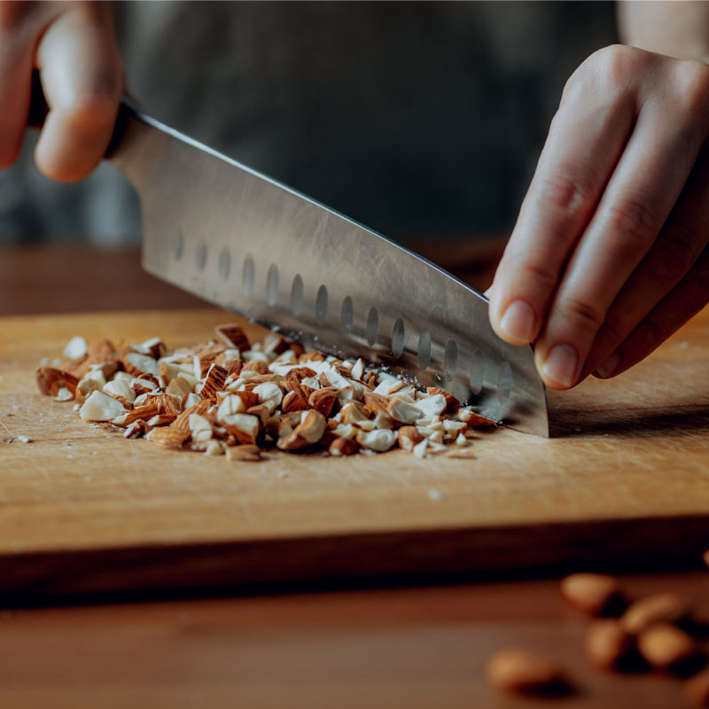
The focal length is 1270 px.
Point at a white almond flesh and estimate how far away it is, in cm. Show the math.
Location: (101, 408)
Endpoints: (79, 409), (123, 406)
Span in pixels = √((123 − 79)² + (409 − 406)²) = 44 px
Physical span ≈ 1.4 cm
Distance from the camera = focal length × physical span ÷ span in pixels = 1270 × 1.4 ÷ 44 = 40.4 cm
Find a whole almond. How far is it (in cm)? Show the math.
Location: (525, 673)
Endpoints: (487, 666), (568, 682)
Span in pixels = √((568 − 487)² + (682 − 666)²) = 83 px
Physical span ≈ 1.9 cm
Distance from the camera = focal length × physical span ÷ span in pixels = 1270 × 1.9 ÷ 83 = 29.1 cm
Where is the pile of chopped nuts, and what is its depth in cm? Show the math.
Location: (253, 399)
Endpoints: (37, 374), (494, 424)
Span in pixels = √((494 − 37)² + (424 − 374)²) = 460 px
Physical span ≈ 14.6 cm
Distance from the camera = focal length × physical span ÷ span in pixels = 1270 × 14.6 ÷ 460 = 40.3 cm
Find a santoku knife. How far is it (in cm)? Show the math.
Location: (316, 273)
Endpoints: (107, 156), (543, 401)
Span in pixels = √((543 − 107)² + (401 − 156)²) = 500 px
Physical span ≈ 17.2 cm
Distance from the camera = focal length × physical span ÷ span in pixels = 1270 × 17.2 ÷ 500 = 43.7 cm
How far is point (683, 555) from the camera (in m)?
0.337
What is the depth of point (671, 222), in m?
0.385
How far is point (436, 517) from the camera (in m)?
0.337
